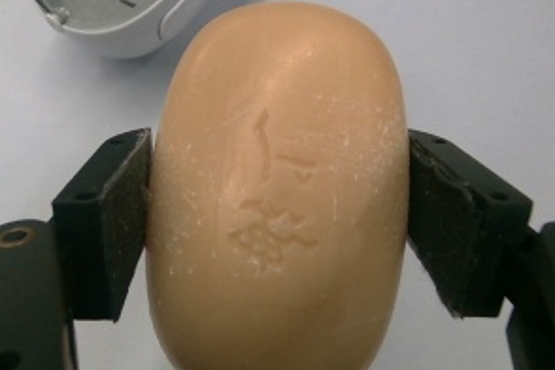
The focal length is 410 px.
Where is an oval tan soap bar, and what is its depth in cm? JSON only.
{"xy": [278, 176], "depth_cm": 8.1}
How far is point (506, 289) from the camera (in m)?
0.077
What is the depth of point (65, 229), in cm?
7.5
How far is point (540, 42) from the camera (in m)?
0.224
